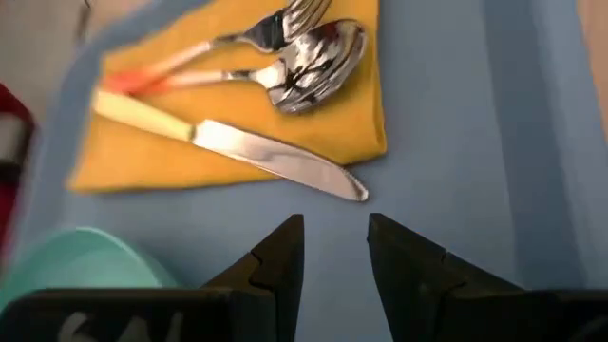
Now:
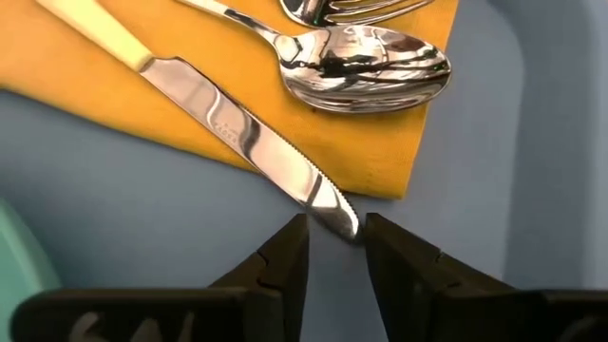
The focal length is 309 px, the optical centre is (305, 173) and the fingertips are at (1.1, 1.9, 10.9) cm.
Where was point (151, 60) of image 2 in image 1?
[193, 129]
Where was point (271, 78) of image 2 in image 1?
[265, 105]
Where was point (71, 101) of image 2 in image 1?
[164, 180]
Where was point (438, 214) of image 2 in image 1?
[426, 156]
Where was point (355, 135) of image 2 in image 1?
[330, 118]
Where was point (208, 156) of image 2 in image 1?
[249, 180]
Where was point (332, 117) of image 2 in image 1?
[312, 113]
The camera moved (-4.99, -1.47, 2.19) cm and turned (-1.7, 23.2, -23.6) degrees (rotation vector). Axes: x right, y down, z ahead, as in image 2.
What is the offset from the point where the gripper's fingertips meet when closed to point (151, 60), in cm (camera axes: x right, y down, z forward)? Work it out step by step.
Match in image 1: (193, 129)
Lens distortion: small
With the camera's turn undone = (193, 129) rotated by (1.7, -23.2, 23.6) degrees = (60, 24)
Disparity in x = 60 - 151 = -91 px
Pixels from centre = 60 - 305 = -245 px
Depth = (focal length * move right - pixels from centre * move ahead) / disparity = (309 * (-4.99) - (-245) * 2.19) / (-91) = (-1541.91 - (-536.55)) / (-91) = -1005.36 / (-91) = 11.0 cm
Right of the camera = (x - centre x) * depth / focal length = (151 - 305) * 11.0 / 309 = -5.5 cm
Down from the camera = (y - centre y) * depth / focal length = (60 - 173) * 11.0 / 309 = -4.0 cm
From the fingertips = (right, down, depth) - fingertips = (-5.5, -4.0, 11.0) - (1.1, 1.9, 10.9) = (-6.6, -5.9, 0.1) cm
Would closing now pinch that exact spot? no
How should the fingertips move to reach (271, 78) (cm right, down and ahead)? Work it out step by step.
Match in image 1: (265, 105)
Lens distortion: small
With the camera's turn undone = (265, 105) rotated by (1.7, -23.2, 23.6) degrees = (165, 47)
Disparity in x = 165 - 271 = -106 px
Pixels from centre = 165 - 305 = -140 px
Depth = (focal length * move right - pixels from centre * move ahead) / disparity = (309 * (-4.99) - (-140) * 2.19) / (-106) = (-1541.91 - (-306.6)) / (-106) = -1235.31 / (-106) = 11.7 cm
Right of the camera = (x - centre x) * depth / focal length = (271 - 305) * 11.7 / 309 = -1.3 cm
Down from the camera = (y - centre y) * depth / focal length = (78 - 173) * 11.7 / 309 = -3.6 cm
From the fingertips = (right, down, depth) - fingertips = (-1.3, -3.6, 11.7) - (1.1, 1.9, 10.9) = (-2.4, -5.5, 0.8) cm
Would closing now pinch that exact spot? no
